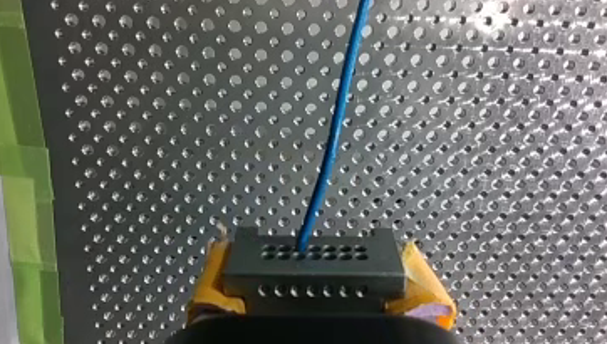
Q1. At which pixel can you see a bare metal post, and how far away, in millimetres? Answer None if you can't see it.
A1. None

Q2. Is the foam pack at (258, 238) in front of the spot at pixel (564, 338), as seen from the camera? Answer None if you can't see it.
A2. None

Q3. What's the camera depth reading for the spot at pixel (384, 161)? No need to be exact.
A3. roughly 422 millimeters

Q4. Is the camera more than 600 millimeters away from the perforated table at (493, 141)? Answer None if you can't see it.
A4. no

